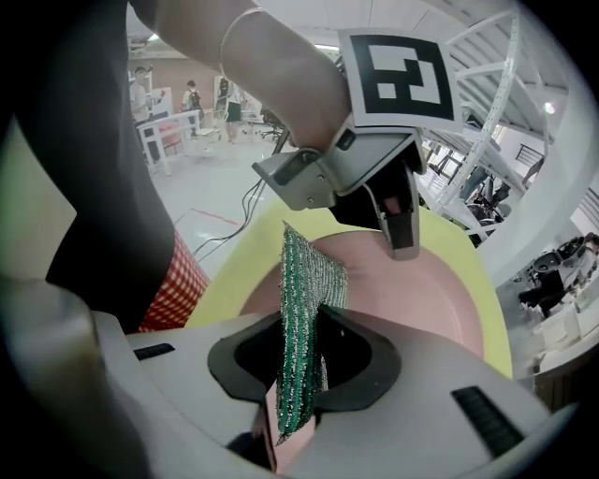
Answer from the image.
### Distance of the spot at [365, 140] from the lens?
The spot at [365, 140] is at a depth of 6.2 centimeters.

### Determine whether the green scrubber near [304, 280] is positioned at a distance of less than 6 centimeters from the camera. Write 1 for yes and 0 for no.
0

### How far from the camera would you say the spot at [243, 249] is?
The z-distance from the camera to the spot at [243, 249] is 17.3 centimeters.

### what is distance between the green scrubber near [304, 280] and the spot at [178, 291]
The distance of the green scrubber near [304, 280] from the spot at [178, 291] is about 20.5 centimeters.

